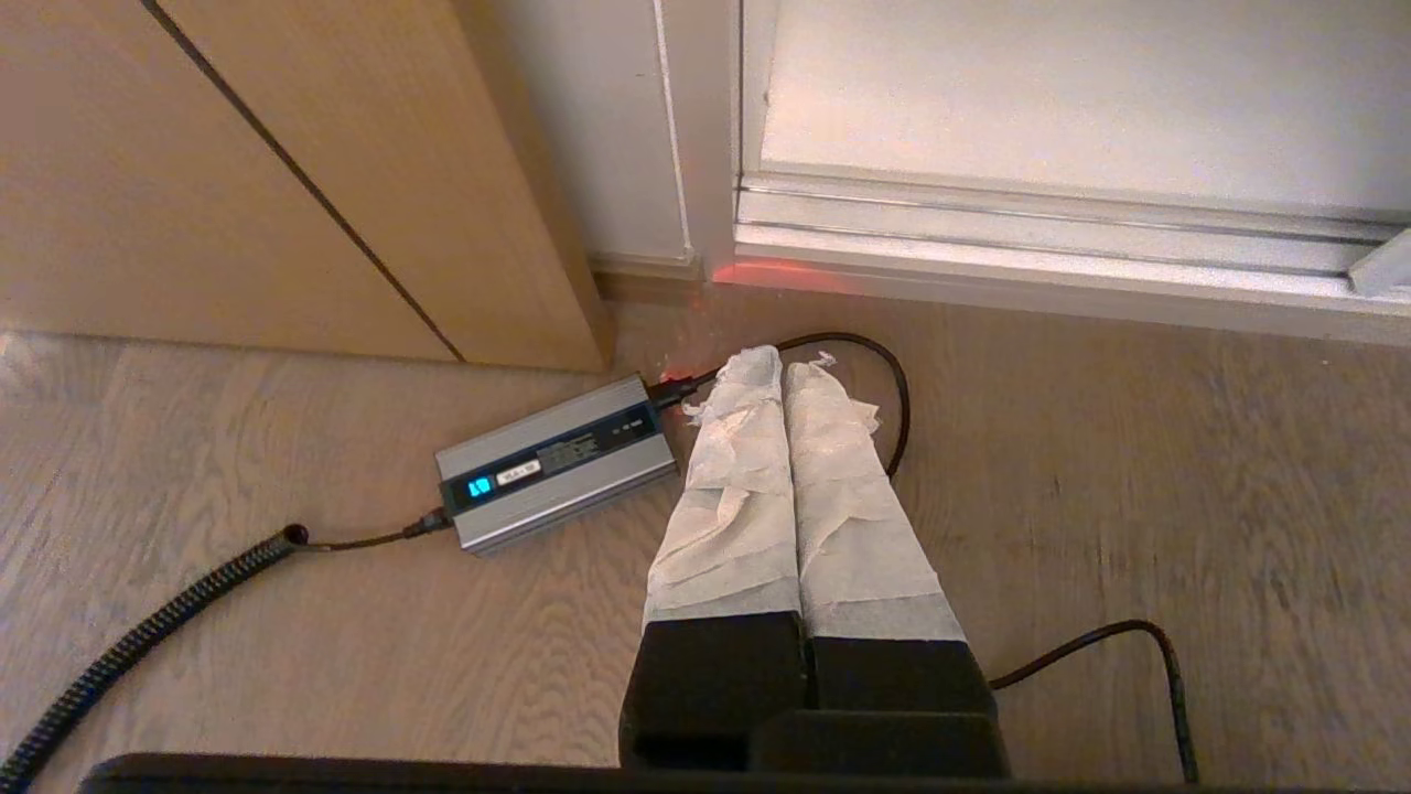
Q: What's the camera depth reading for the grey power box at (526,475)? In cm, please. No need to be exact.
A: Around 70 centimetres.
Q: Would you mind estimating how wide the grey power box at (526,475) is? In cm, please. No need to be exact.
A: Around 11 centimetres.
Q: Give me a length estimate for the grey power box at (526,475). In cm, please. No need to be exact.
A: Around 22 centimetres.
